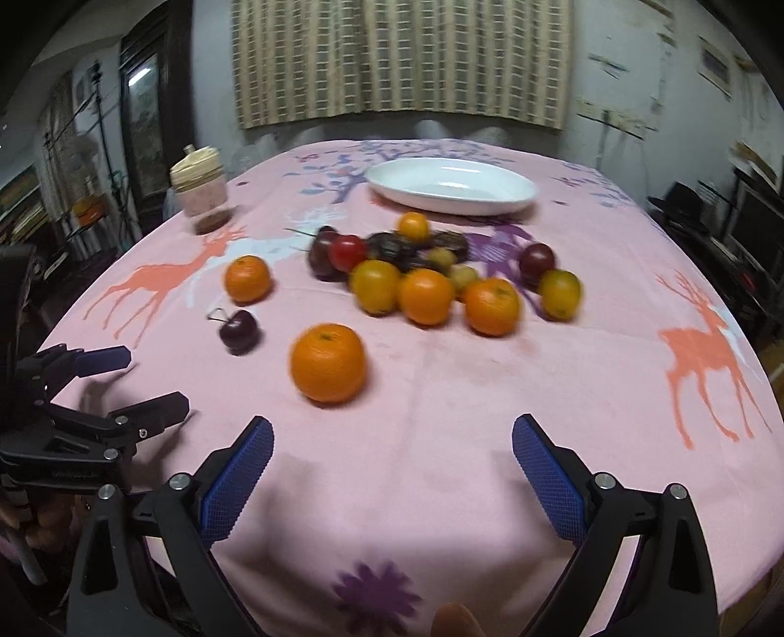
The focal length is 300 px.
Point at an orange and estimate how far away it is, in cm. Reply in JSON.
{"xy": [329, 363], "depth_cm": 15.1}
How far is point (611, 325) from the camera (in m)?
0.205
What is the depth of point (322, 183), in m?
0.473
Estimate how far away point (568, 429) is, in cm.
14.4
